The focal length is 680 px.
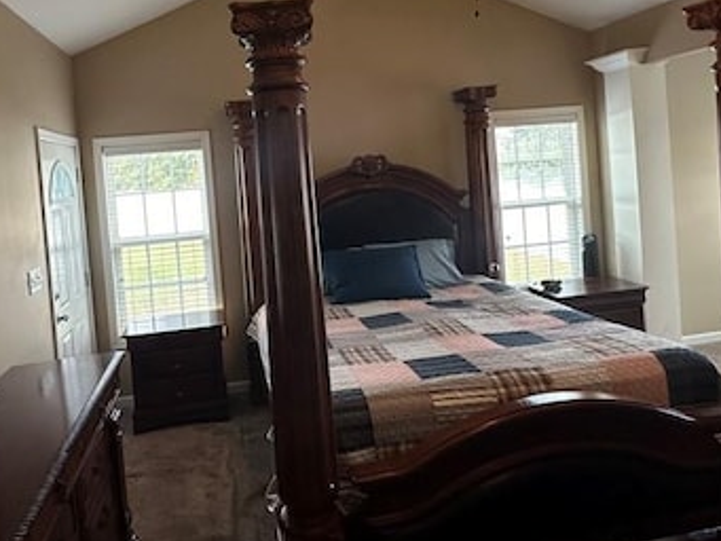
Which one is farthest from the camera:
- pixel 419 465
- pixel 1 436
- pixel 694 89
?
pixel 694 89

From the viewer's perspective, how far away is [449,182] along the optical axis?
5.13 m

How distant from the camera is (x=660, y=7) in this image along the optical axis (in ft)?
15.2

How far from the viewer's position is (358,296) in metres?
4.32

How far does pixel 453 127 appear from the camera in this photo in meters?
5.09

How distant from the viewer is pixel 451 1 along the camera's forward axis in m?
4.99

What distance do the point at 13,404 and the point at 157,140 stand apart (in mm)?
2790

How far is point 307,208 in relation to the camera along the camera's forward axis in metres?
2.12

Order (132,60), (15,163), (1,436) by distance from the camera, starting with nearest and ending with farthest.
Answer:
(1,436) → (15,163) → (132,60)

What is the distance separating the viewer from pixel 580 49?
5.31m

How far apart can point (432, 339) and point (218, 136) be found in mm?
2325

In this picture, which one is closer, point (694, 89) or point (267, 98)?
point (267, 98)

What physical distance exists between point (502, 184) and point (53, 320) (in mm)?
3380

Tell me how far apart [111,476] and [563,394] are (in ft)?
5.46

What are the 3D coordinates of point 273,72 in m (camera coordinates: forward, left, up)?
(2.00, 0.27, 0.60)

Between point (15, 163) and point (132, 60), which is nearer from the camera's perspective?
point (15, 163)

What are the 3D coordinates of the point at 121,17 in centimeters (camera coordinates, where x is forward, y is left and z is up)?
(411, 154, 163)

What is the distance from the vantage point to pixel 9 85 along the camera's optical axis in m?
3.04

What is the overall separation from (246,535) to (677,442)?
5.80 ft

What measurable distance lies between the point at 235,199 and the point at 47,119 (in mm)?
1467

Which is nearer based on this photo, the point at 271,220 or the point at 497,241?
the point at 271,220

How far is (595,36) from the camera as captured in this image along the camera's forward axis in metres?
5.29

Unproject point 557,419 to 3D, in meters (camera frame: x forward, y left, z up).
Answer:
(2.51, -0.66, -0.49)
